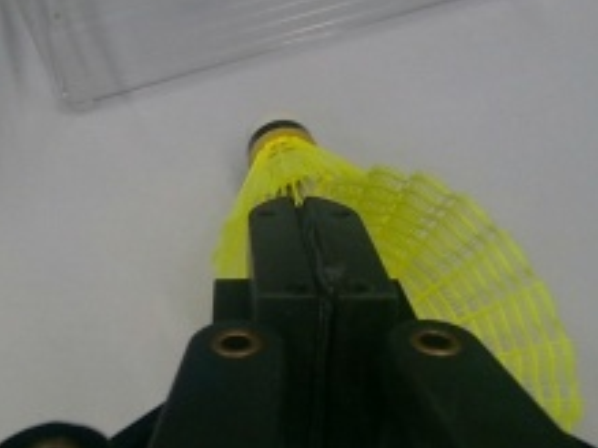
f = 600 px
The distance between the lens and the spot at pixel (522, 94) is 27.1 cm.
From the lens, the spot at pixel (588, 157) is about 25.3 cm away.
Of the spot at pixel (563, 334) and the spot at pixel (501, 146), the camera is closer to the spot at pixel (563, 334).
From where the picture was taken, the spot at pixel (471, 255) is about 19.9 cm away.
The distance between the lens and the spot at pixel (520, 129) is 26.0 cm.
